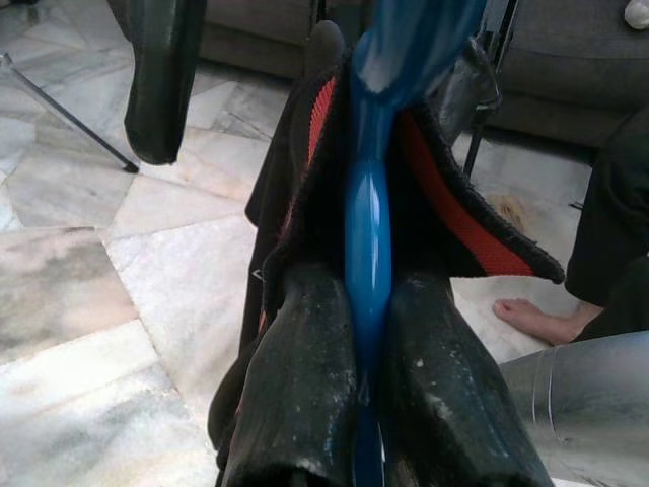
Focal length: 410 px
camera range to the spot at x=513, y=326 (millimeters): 940
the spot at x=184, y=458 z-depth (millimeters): 718
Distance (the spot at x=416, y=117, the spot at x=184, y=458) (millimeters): 805
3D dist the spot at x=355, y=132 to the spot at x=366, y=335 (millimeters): 36
